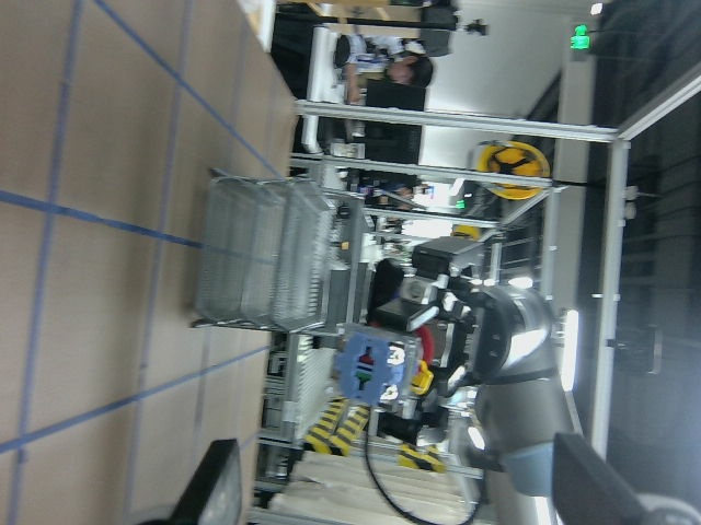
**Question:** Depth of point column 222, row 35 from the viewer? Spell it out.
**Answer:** eight hundred forty-three millimetres

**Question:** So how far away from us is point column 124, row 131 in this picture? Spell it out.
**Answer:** six hundred nine millimetres

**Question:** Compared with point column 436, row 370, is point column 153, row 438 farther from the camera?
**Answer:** yes

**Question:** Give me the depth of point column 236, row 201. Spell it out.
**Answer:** nine hundred thirty-four millimetres

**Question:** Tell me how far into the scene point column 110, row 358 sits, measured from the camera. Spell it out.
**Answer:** six hundred thirty-seven millimetres

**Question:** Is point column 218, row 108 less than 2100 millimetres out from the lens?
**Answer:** yes

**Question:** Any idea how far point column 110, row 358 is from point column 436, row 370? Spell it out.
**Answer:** four hundred forty-nine millimetres

